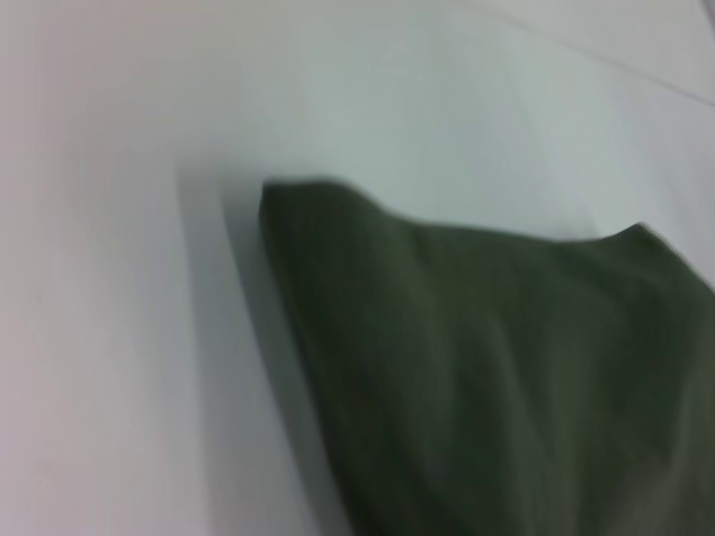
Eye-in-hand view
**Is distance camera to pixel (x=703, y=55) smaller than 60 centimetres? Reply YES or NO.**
NO.

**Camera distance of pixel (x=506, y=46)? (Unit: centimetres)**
43 centimetres.

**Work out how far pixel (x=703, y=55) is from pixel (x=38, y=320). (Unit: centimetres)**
73 centimetres.

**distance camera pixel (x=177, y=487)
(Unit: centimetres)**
20 centimetres.

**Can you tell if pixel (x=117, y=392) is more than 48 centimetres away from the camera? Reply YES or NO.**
NO.

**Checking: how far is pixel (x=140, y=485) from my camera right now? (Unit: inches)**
7 inches.

